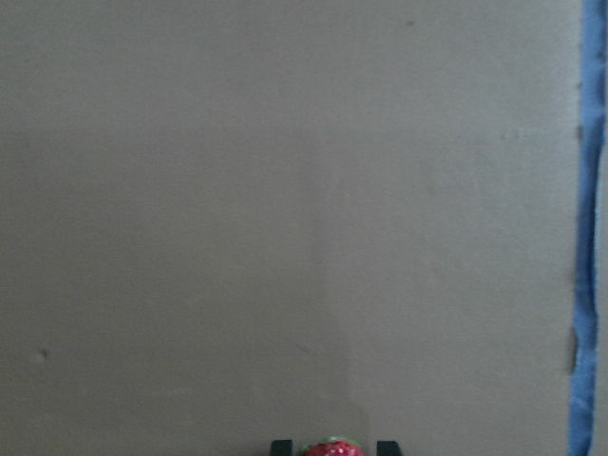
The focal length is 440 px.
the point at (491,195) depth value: 159 mm.
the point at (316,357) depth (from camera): 159 mm.
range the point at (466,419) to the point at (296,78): 138 mm.
